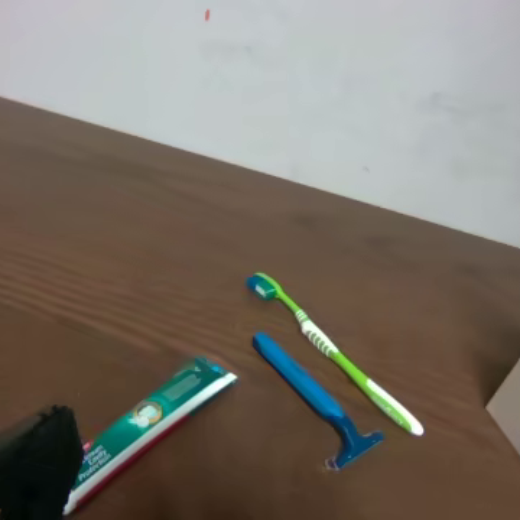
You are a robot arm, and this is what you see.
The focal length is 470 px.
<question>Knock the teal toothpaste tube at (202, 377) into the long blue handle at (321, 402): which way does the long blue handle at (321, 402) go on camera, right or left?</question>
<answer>right</answer>
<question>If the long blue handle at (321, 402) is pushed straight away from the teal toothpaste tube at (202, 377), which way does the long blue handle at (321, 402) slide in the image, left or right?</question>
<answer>right</answer>
